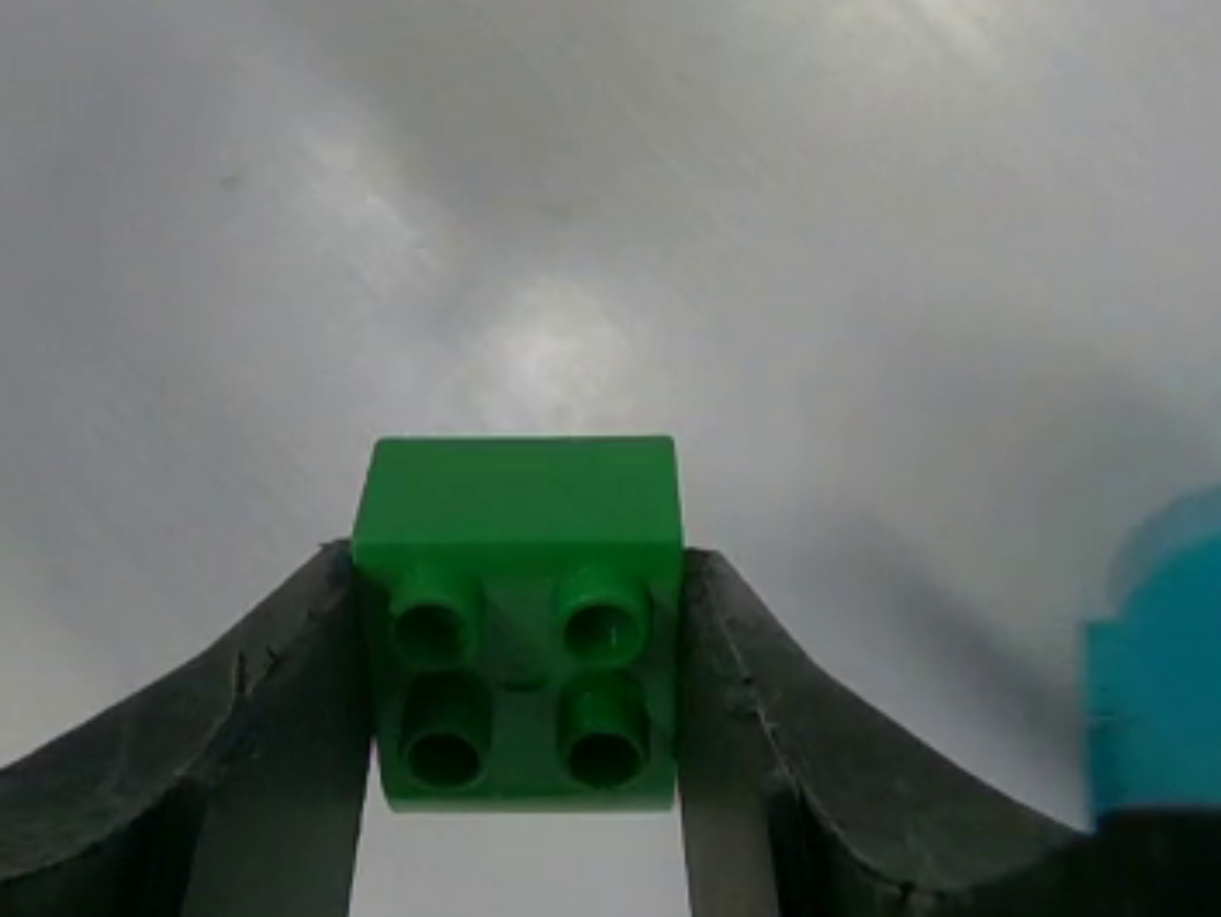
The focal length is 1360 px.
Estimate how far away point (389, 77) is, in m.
0.240
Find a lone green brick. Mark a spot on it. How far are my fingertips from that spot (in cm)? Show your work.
Where the fingertips would meet: pixel (524, 576), depth ~ 14.9 cm
Lone green brick: pixel (517, 510), depth ~ 13.3 cm
Forward = object depth - fingertip depth = 13.3 - 14.9 = -1.6 cm
Right of the fingertips ~ 0.0 cm
Down from the fingertips ~ -0.8 cm
Distance = sqrt(forward**2 + right**2 + down**2) = sqrt((-1.6)**2 + 0.0**2 + (-0.8)**2) = 1.8 cm
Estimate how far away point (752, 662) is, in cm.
10.6
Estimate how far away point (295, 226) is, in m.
0.250
